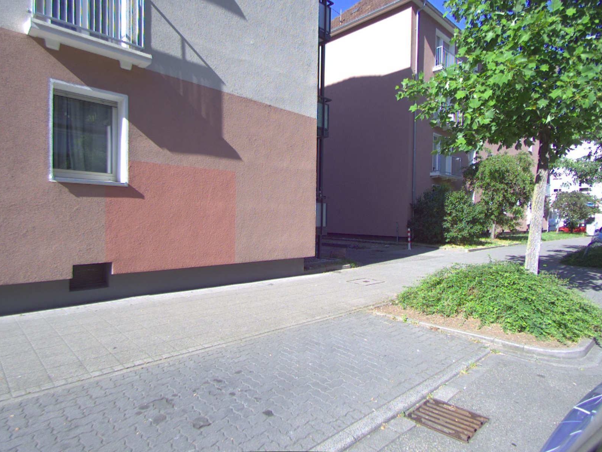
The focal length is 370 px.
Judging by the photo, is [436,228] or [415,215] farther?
[415,215]

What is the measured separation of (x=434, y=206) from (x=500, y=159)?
19.2ft

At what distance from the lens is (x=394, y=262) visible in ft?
39.3

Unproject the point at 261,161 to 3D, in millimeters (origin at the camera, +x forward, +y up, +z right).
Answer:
(7933, 1324, -842)

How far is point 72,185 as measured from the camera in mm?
5407

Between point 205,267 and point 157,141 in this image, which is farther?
point 205,267

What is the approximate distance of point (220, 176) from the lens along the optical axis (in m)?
7.22

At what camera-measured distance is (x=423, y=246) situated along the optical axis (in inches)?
692

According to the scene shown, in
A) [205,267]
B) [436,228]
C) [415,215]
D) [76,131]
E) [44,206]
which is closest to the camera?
[44,206]

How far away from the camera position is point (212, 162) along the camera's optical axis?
7071 millimetres

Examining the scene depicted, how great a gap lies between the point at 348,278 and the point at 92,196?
5530mm

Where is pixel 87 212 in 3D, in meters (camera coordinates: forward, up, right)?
(5.55, 0.20, -3.25)

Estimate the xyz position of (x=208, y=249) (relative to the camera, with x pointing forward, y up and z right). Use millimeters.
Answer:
(7064, -440, -1763)

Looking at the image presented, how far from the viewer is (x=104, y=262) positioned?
20.0ft

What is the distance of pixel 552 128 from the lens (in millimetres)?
6211

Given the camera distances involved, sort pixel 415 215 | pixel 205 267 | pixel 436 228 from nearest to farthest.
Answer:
1. pixel 205 267
2. pixel 436 228
3. pixel 415 215

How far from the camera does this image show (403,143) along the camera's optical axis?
63.5 ft

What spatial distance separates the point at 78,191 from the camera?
5467 mm

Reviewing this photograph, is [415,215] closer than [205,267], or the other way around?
[205,267]

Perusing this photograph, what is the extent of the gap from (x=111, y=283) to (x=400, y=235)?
16113mm

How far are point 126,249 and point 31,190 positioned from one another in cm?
157

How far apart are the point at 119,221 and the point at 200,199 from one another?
1515 millimetres

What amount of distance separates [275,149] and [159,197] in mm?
2882
